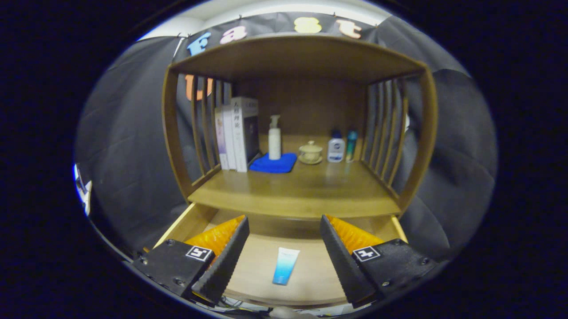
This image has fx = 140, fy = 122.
From where this photo was taken, how far away is the point at x=172, y=123 (cm)? Answer in JSON.
=> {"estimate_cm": 23.7}
What is the direct line distance between the point at x=298, y=174 and the point at x=306, y=133 (cm)? Answer in JSON.
=> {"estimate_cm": 20.6}
depth check: the point at x=307, y=96 vs the point at x=178, y=204, which is farther
Answer in JSON.
=> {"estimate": "point at x=178, y=204"}
Distance of the point at x=232, y=168 from the lens (cm)? Answer in JSON.
=> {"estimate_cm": 45.0}
Please compute the straight-line distance between the point at x=307, y=96 and the point at x=178, y=204. Answer in cm. Answer in JSON.
=> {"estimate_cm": 130.9}
Looking at this photo, what's the depth of the point at x=298, y=174 (cm)? Answer in JSON.
=> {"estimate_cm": 41.9}
